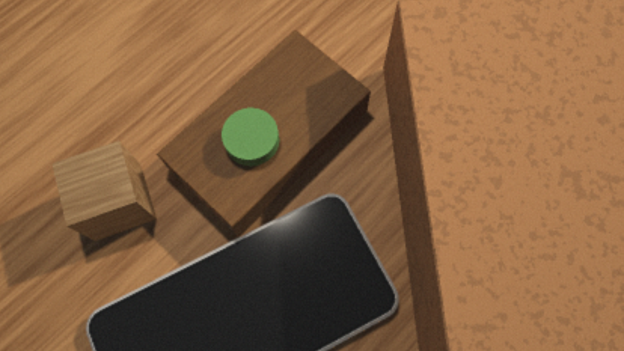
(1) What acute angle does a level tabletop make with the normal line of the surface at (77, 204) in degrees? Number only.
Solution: 90
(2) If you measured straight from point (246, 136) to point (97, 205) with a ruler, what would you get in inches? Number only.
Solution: 3
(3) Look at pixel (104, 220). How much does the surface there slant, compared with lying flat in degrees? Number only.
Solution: 89
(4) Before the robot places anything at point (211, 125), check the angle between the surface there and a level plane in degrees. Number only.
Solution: 0
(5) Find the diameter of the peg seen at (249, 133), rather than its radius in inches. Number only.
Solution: 1
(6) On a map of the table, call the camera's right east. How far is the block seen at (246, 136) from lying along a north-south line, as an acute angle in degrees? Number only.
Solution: 46
